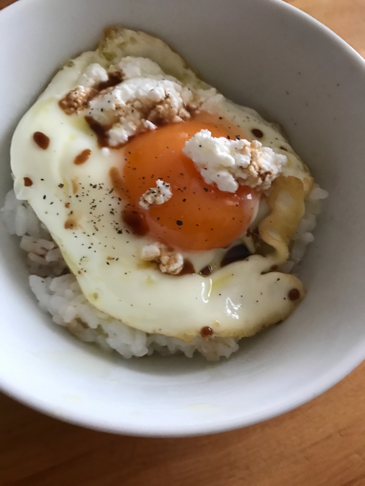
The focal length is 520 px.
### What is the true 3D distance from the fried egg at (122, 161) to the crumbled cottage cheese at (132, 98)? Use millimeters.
21 millimeters

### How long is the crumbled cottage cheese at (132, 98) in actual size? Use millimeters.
52 millimeters

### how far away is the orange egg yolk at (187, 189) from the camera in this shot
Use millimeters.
161 millimeters

